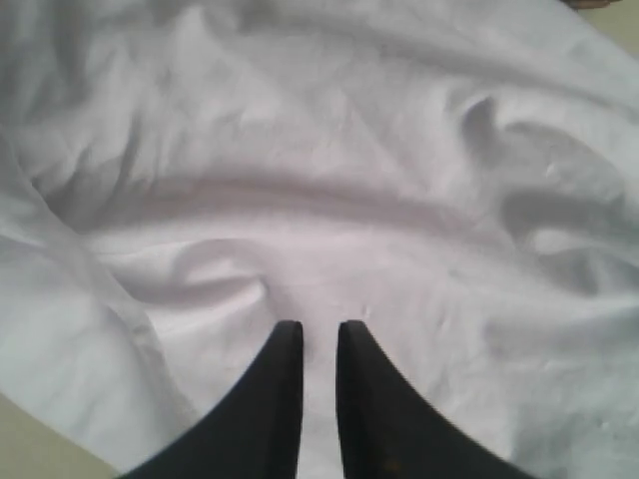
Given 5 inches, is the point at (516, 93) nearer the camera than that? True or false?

false

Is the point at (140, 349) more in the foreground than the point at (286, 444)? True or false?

false

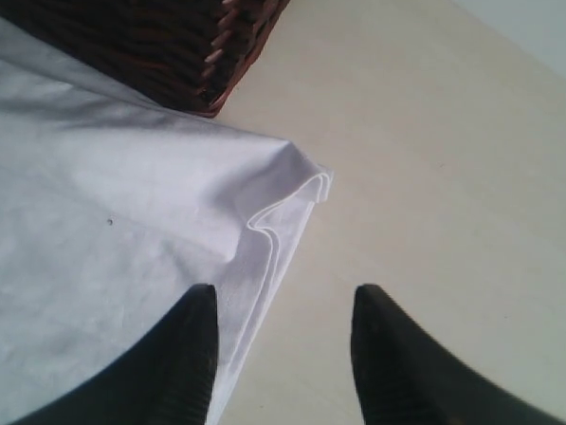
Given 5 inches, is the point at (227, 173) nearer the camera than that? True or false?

false

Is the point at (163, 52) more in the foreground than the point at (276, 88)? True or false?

true

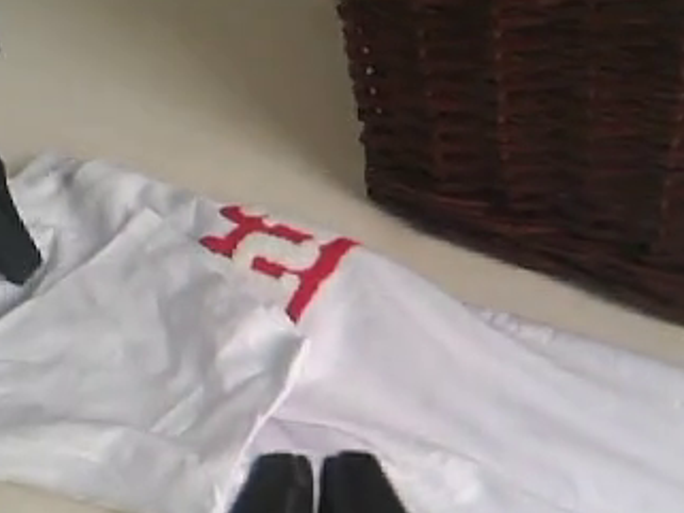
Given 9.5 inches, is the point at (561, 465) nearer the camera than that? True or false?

false

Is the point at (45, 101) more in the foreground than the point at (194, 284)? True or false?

false

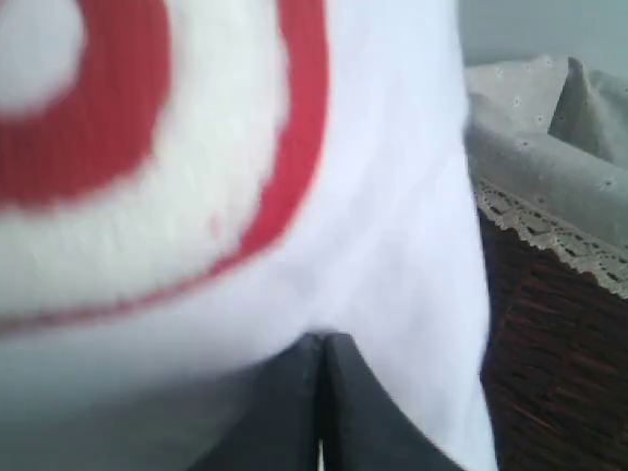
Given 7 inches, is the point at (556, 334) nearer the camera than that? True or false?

false

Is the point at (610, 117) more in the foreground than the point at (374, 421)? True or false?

false

